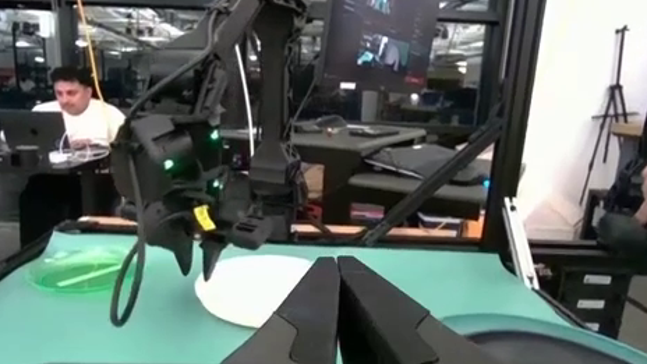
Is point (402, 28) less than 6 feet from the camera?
yep
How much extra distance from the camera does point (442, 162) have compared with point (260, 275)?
2 feet
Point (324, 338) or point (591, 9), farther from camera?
point (591, 9)
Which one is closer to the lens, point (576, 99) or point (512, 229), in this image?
point (512, 229)
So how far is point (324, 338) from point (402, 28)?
5 feet
